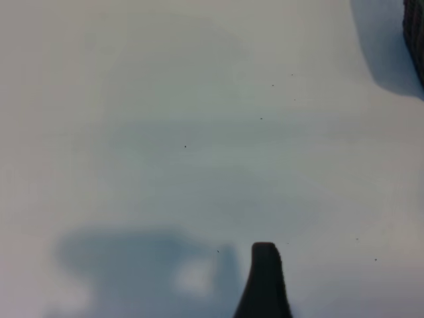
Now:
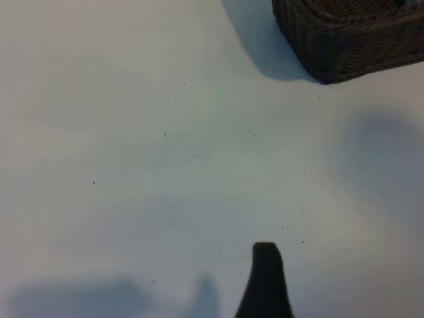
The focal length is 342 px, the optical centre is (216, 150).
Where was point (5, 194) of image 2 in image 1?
[85, 147]
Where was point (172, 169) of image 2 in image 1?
[238, 166]
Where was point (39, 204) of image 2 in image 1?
[111, 164]
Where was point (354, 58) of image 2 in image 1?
out of view
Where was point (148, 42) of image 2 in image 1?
[245, 38]
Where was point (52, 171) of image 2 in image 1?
[129, 137]
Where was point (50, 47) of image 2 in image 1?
[154, 22]
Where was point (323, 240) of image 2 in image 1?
[375, 284]
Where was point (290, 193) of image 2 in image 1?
[352, 226]
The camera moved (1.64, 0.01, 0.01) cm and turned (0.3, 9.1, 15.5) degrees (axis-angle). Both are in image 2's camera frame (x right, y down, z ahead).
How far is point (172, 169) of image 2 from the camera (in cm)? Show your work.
Same point in image 1: (238, 166)
Lens distortion: small
With the camera's turn undone = (238, 166) rotated by (-0.3, -9.1, -15.5) degrees = (188, 169)
Shift in x = 188 - 172 = 16 px
Pixels from centre = 188 - 216 = -28 px
Depth = (focal length * move right - pixels from centre * move ahead) / shift = (342 * 1.64 - (-28) * 0.01) / 16 = (560.88 - (-0.28)) / 16 = 561.16 / 16 = 35.1 cm
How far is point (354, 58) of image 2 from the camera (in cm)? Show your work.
Same point in image 1: out of view, so can't triangulate
Estimated depth: about 37.4 cm
